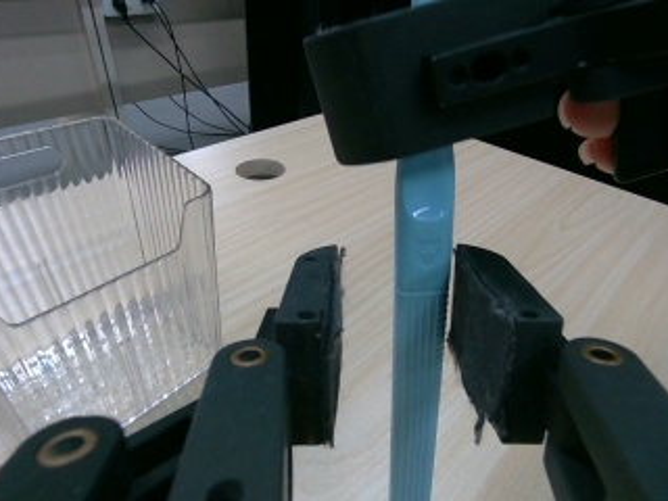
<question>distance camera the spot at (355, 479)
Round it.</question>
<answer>About 20 centimeters</answer>
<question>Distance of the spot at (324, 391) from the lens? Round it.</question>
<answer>About 8 centimeters</answer>
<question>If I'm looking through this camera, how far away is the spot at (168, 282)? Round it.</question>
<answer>About 20 centimeters</answer>
